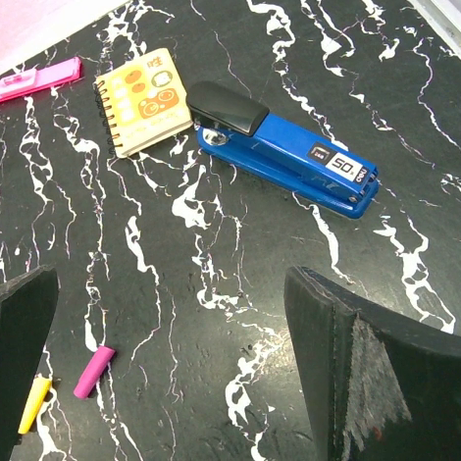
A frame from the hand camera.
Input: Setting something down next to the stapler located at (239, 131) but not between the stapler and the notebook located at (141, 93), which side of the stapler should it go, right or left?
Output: right
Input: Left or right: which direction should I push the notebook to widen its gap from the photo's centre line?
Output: left
